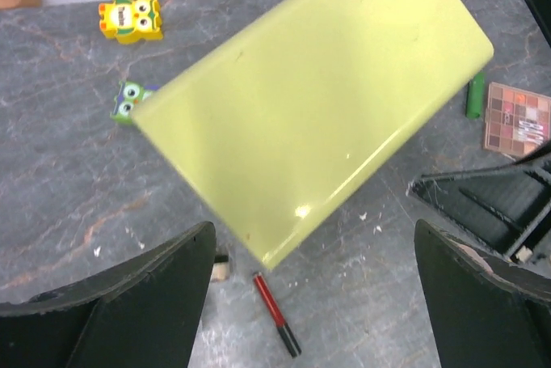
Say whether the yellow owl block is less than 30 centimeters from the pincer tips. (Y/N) N
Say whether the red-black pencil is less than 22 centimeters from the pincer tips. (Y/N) N
